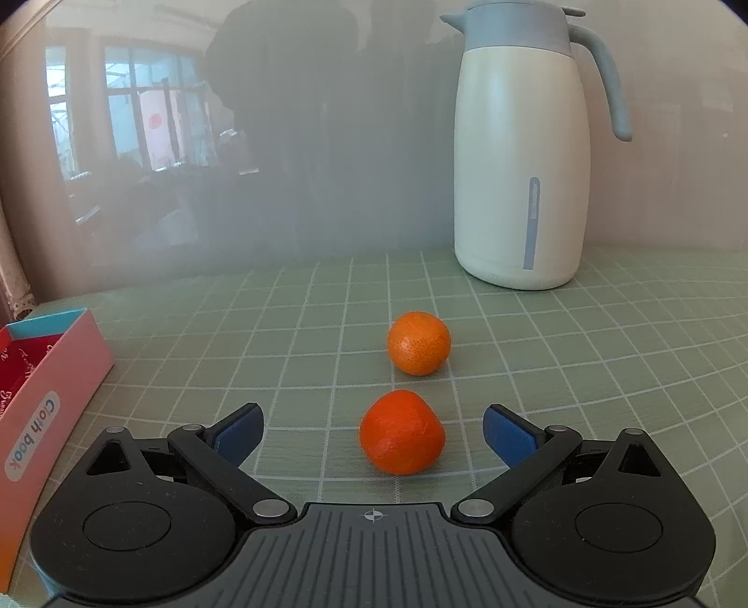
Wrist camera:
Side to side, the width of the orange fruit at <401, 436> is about 3.6 centimetres.
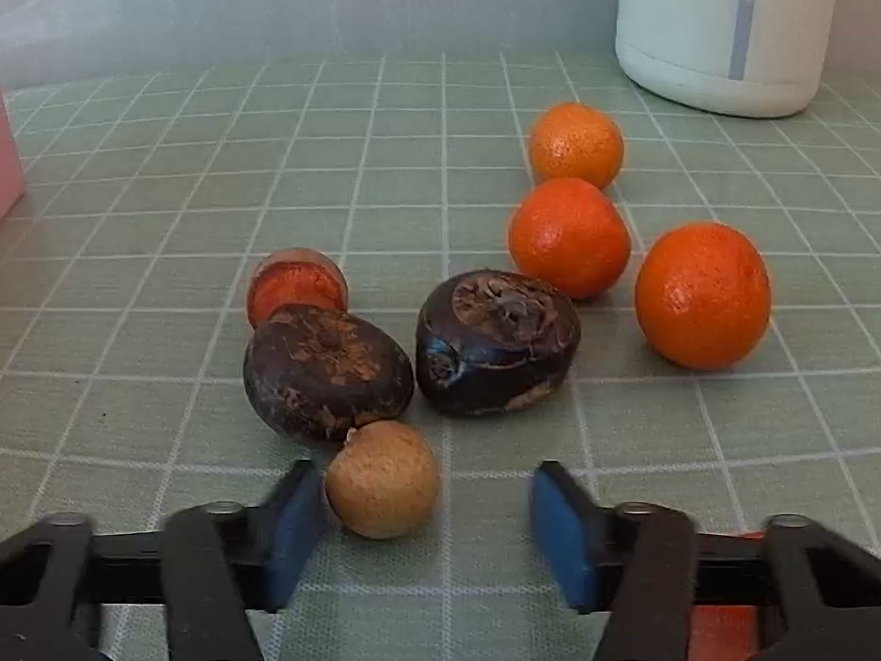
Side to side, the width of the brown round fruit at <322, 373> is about 4.3 centimetres.
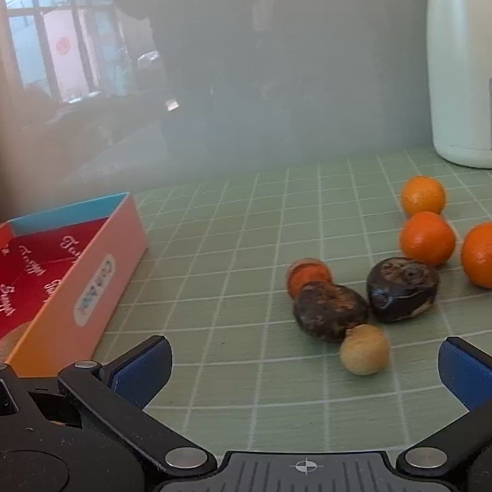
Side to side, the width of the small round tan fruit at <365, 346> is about 2.5 centimetres.
